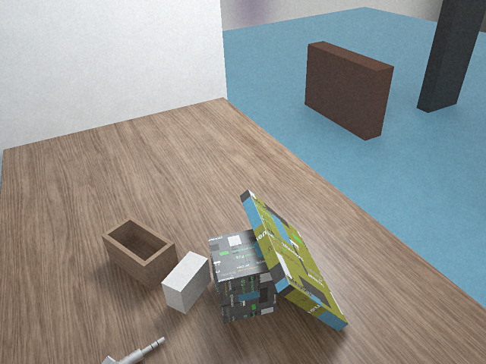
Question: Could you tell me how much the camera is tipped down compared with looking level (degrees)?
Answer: 36

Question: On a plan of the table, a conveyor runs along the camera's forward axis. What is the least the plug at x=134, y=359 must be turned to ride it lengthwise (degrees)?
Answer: 55

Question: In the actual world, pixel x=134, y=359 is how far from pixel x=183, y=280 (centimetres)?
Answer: 10.3

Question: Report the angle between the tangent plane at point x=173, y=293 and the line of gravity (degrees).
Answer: 1

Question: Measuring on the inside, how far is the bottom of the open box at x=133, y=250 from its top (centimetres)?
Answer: 4.4

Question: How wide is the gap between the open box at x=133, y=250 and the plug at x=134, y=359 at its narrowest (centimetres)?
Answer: 7.9

